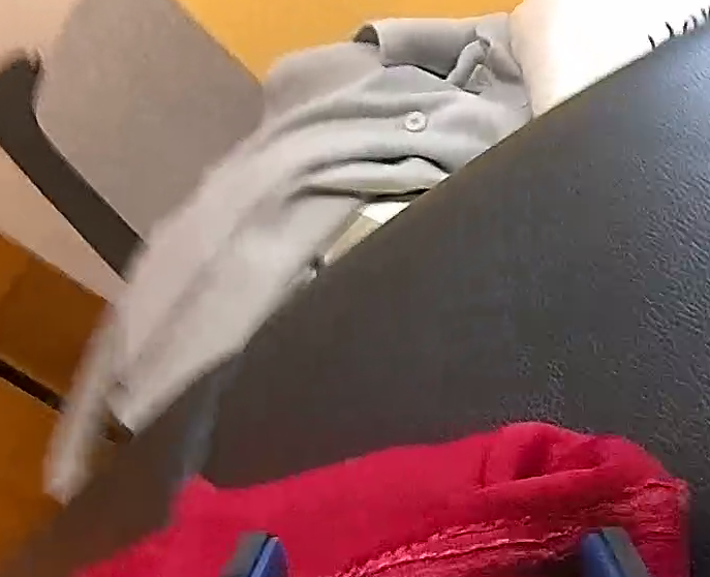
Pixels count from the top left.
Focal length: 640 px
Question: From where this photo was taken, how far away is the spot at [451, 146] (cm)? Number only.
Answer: 58.1

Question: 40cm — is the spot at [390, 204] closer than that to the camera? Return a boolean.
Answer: false

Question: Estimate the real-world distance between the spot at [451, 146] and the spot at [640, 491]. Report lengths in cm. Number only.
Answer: 50.0

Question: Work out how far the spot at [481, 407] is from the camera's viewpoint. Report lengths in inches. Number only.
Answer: 7.0

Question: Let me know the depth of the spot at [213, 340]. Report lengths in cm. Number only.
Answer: 65.6

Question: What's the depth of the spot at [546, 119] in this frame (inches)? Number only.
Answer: 9.6

